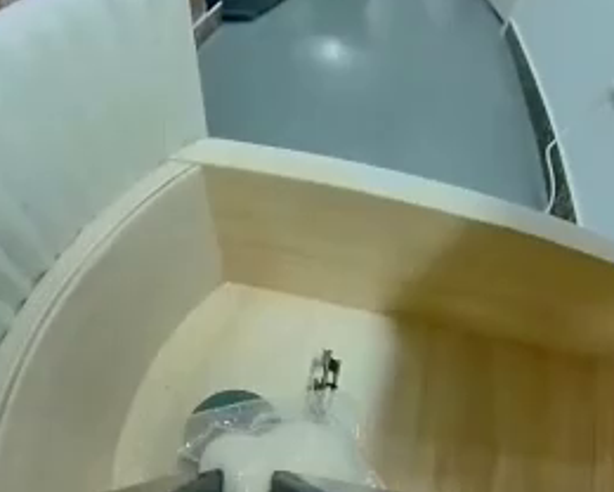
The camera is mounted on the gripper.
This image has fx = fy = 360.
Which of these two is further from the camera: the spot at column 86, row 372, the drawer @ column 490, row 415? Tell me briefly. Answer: The farther one is the drawer @ column 490, row 415.
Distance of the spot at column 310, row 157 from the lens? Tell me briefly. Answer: Somewhere near 0.148m.
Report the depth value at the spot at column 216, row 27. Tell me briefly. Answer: 1.357m, roughly.
